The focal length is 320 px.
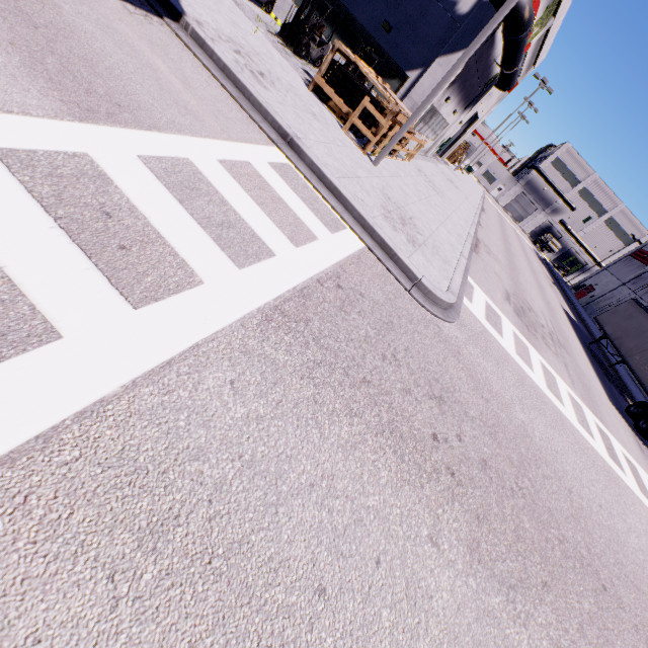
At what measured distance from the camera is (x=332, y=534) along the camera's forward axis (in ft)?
9.05

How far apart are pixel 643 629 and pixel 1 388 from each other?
8.97 m

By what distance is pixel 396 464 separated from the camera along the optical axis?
3.74m

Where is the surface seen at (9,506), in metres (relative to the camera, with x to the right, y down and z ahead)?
(-1.65, 0.96, 1.70)

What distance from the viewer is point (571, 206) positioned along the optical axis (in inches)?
2594

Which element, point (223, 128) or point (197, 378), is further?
point (223, 128)

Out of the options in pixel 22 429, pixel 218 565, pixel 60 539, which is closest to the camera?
pixel 60 539

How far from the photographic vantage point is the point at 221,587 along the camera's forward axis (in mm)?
2070

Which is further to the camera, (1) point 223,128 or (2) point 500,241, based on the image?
(2) point 500,241

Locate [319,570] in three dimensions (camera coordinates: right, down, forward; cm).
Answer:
(-4, 192, 252)

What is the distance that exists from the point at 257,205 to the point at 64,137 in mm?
2392

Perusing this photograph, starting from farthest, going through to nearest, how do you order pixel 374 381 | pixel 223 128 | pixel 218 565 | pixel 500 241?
1. pixel 500 241
2. pixel 223 128
3. pixel 374 381
4. pixel 218 565

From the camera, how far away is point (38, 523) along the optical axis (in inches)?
68.2

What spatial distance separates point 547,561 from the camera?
14.9 ft

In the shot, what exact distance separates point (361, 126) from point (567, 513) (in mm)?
11412

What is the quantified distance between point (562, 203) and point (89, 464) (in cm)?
8668

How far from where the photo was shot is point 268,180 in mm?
5836

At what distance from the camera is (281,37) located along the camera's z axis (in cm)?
1404

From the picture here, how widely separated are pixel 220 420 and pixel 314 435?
0.98 metres

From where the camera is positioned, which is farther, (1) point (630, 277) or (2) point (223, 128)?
(1) point (630, 277)

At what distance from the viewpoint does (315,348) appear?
13.1ft

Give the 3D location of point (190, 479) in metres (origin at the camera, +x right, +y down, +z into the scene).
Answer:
(-0.95, 1.11, 2.31)

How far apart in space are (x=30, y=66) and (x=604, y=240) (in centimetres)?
8888
